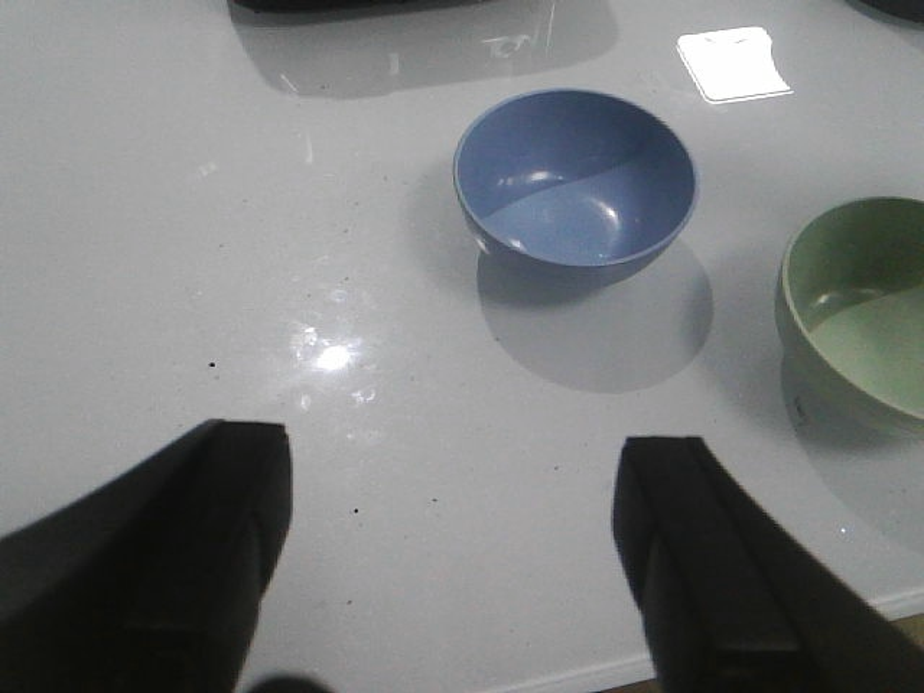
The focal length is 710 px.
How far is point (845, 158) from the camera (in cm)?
47.3
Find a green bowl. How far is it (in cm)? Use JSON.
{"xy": [852, 273], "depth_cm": 40.0}
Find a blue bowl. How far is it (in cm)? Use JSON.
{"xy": [575, 184], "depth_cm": 45.3}
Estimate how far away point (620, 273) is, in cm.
37.1
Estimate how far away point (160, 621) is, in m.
0.07
